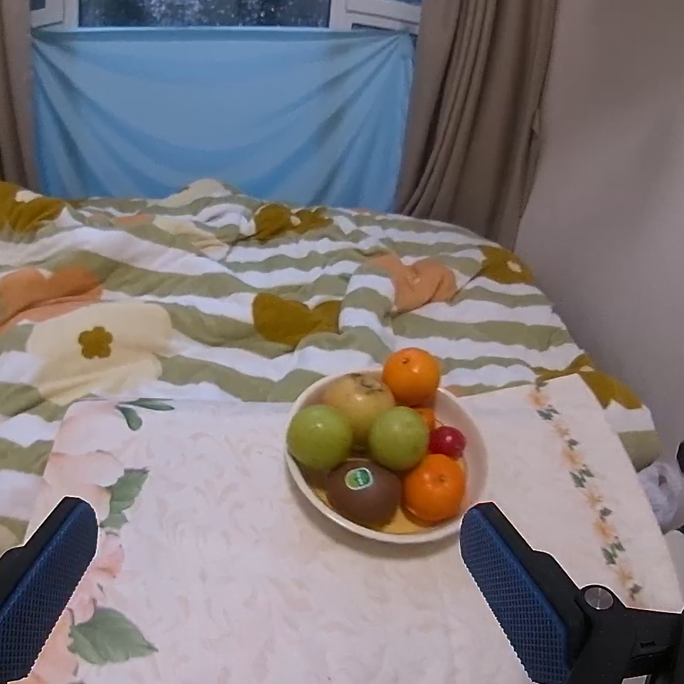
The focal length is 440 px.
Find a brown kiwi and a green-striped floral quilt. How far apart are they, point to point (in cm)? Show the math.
Brown kiwi: pixel (364, 489), depth ≈ 34.1 cm
Green-striped floral quilt: pixel (142, 328), depth ≈ 78.3 cm
Offset in the image plane ≈ 37.2 cm
Depth offset = 78.3 - 34.1 = 44.2 cm
Distance = sqrt(offset in the image plane^2 + depth offset^2) = sqrt(37.2^2 + 44.2^2) = 57.8 cm
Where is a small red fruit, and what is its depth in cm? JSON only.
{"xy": [448, 441], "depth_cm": 37.9}
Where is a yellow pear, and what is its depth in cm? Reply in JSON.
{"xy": [359, 399], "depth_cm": 38.6}
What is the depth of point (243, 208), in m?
1.191
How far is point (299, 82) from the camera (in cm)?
123.8
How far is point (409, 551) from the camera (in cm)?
34.8
